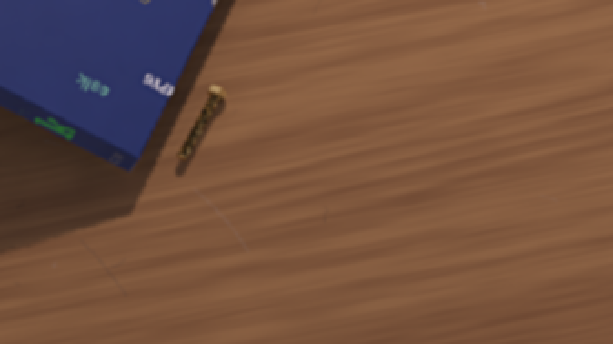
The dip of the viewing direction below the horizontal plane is 59 degrees.
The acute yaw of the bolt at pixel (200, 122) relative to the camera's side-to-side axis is 65 degrees.
